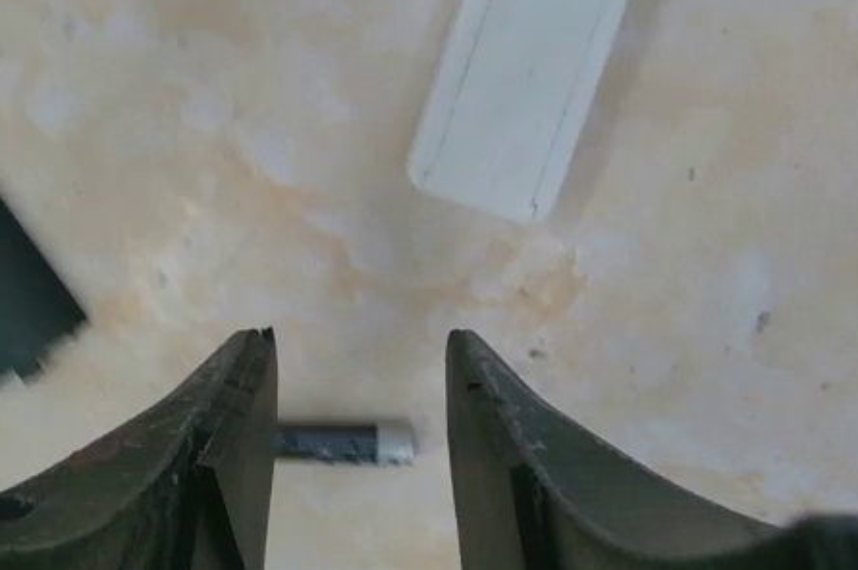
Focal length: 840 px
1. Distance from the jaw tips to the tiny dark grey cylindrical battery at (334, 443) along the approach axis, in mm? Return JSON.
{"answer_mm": 20}
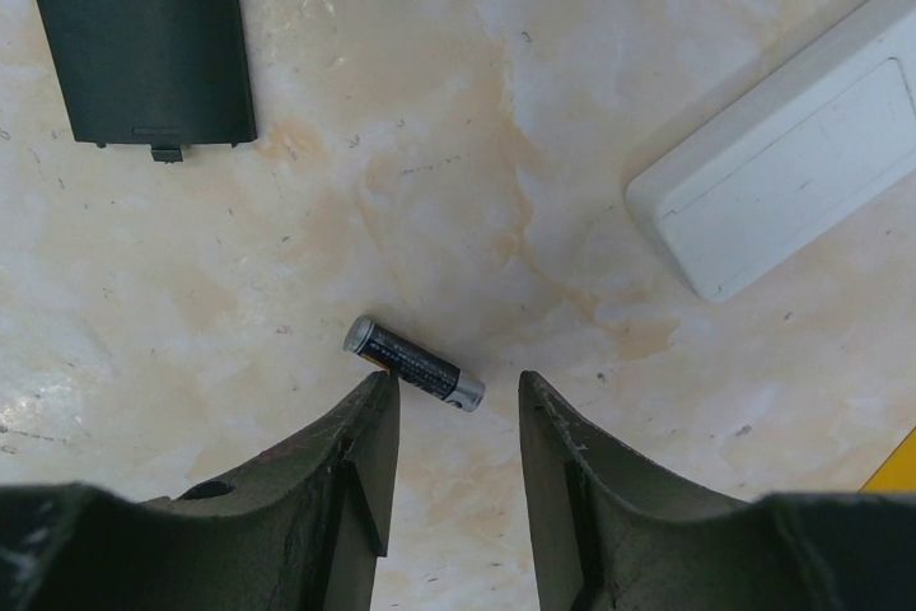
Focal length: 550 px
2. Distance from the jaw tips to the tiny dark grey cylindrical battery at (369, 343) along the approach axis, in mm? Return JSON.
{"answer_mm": 9}
